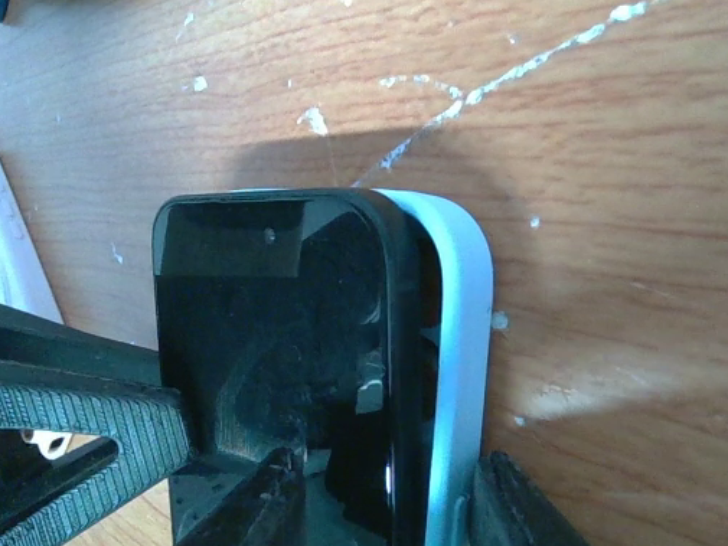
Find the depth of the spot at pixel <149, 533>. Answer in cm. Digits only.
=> 19.0
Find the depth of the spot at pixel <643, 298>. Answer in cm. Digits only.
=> 7.6
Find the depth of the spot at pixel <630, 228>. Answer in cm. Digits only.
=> 7.7
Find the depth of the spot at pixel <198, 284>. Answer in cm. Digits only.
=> 11.8
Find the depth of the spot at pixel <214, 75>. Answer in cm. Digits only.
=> 14.5
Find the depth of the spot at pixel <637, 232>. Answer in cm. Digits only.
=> 7.6
